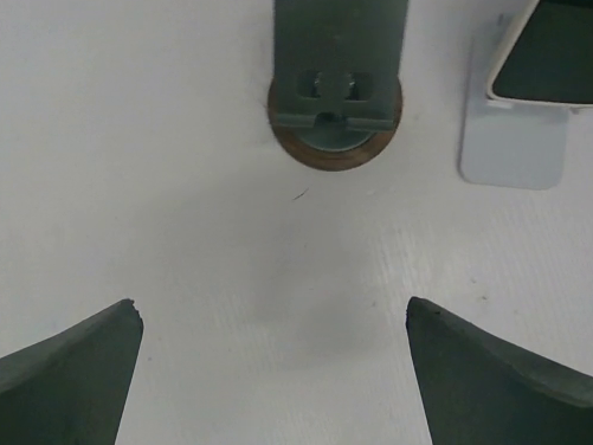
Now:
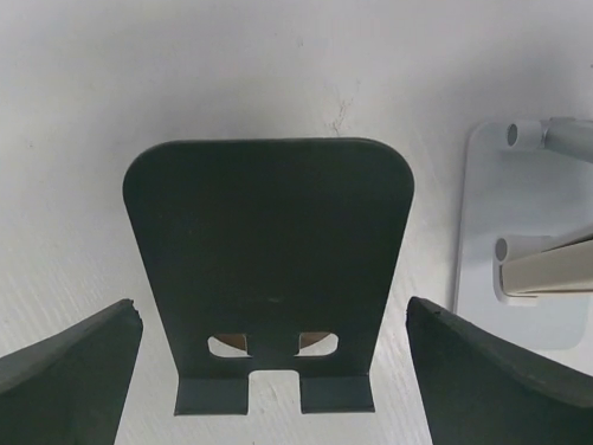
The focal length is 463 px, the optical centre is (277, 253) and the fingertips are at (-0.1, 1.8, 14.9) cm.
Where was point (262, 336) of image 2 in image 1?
[328, 75]
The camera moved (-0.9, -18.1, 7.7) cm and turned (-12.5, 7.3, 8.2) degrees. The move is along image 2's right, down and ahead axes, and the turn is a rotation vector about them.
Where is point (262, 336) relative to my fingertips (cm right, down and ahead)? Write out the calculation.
In image 1: (328, 75)
Lens distortion: small
Corrected for the turn = (328, 75) rotated by (12.5, -7.3, -8.2) degrees = (235, -55)
Parallax in y = -55 - 336 = -391 px
Pixels from centre = -55 - 253 = -308 px
Depth = (focal length * move down - pixels from centre * move ahead) / parallax = (463 * (-18.1) - (-308) * 7.7) / (-391) = (-8380.3 - (-2371.6)) / (-391) = -6008.7 / (-391) = 15.4 cm
Right of the camera = (x - centre x) * depth / focal length = (262 - 277) * 15.4 / 463 = -0.5 cm
Down from the camera = (y - centre y) * depth / focal length = (336 - 253) * 15.4 / 463 = 2.8 cm
From the fingertips = (right, down, depth) - fingertips = (-0.5, 2.8, 15.4) - (-0.1, 1.8, 14.9) = (-0.4, 1.0, 0.5) cm
Is that point where the fingertips would close? yes
